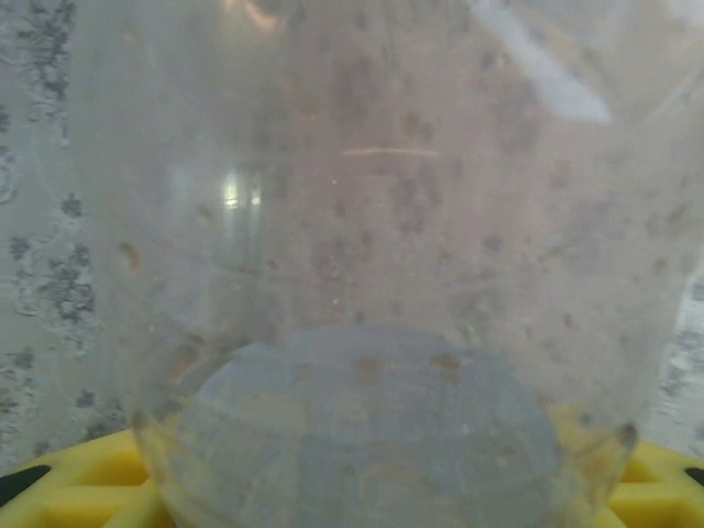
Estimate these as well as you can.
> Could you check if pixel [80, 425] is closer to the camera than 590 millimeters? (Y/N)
Y
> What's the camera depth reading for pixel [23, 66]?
206 millimeters.
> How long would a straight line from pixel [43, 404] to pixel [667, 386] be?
Around 378 millimeters, point to point.
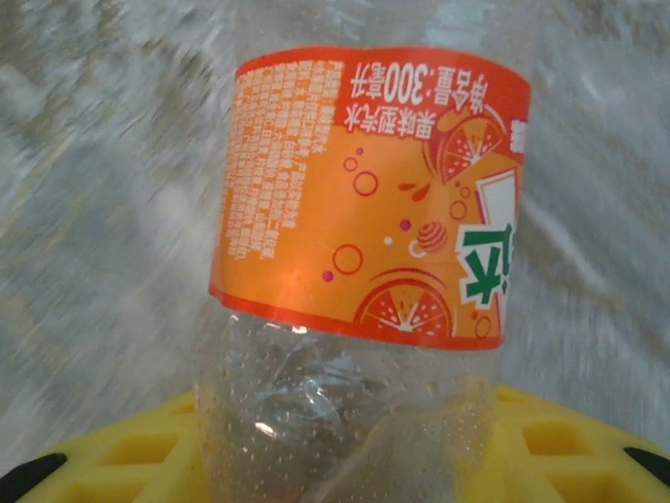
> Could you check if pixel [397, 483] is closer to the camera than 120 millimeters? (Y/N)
Y
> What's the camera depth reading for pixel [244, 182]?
64 millimeters.
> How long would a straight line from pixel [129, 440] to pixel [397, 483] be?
Around 43 millimeters, point to point.
